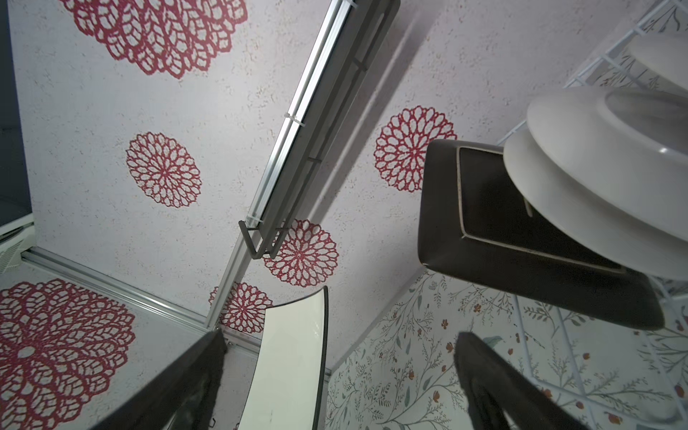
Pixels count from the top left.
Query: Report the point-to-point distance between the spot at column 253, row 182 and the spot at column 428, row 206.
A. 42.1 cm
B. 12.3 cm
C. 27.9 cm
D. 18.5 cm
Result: A
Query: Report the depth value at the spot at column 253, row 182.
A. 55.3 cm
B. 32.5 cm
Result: A
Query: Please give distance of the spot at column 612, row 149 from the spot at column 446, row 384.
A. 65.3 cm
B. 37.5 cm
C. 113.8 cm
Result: B
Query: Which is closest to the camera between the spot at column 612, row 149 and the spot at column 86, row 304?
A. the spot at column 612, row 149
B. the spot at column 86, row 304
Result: A
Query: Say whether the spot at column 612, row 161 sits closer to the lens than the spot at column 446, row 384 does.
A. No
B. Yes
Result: B
